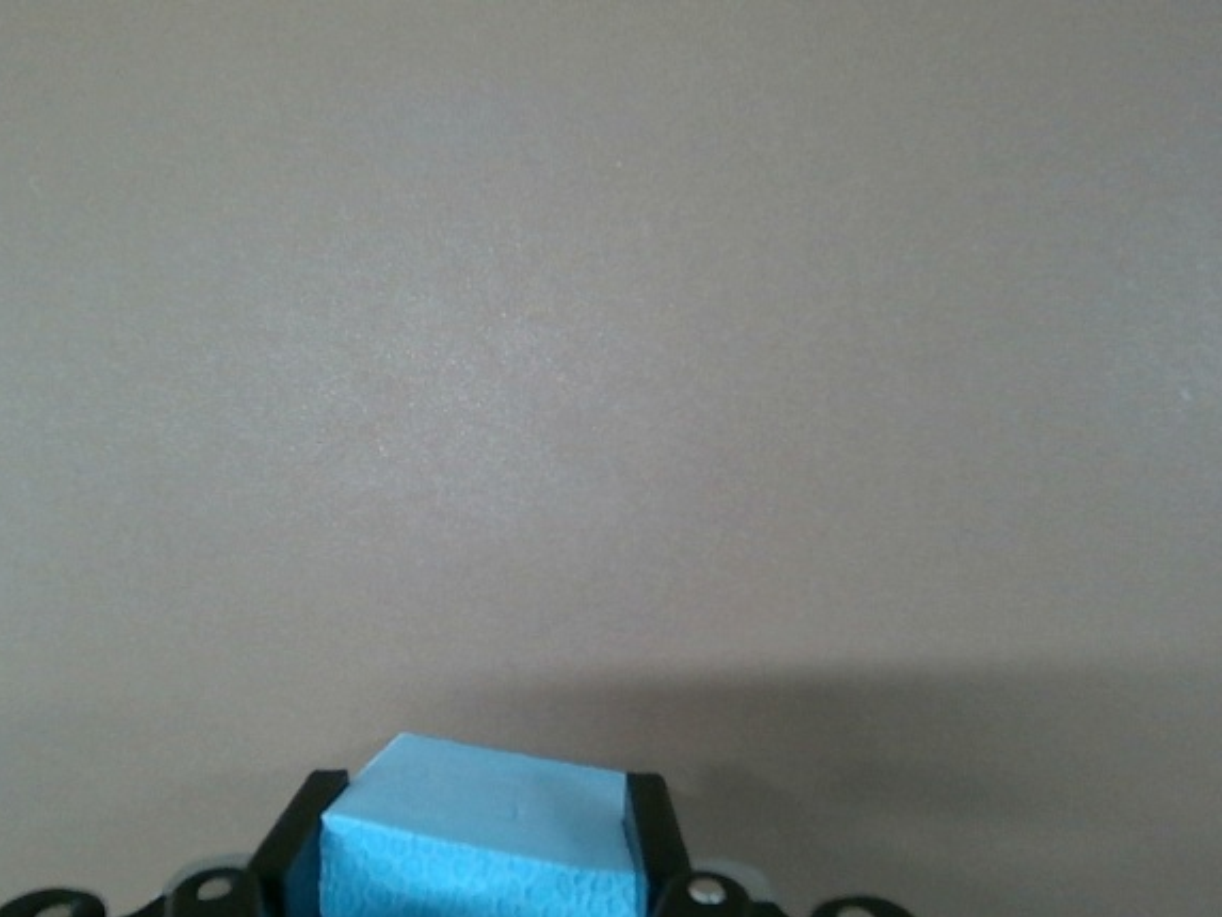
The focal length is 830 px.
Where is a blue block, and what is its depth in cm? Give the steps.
Position in the image: (480, 883)
Edges: (323, 879), (636, 879)
Size in pixels = 636 - 323 = 313 px
Actual size ≈ 5.0 cm
Depth = focal length · actual size / size in pixels = 830 · 5.0 / 313 = 13.3 cm
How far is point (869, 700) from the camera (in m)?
0.184
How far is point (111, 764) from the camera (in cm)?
20.2
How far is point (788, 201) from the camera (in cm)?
19.1
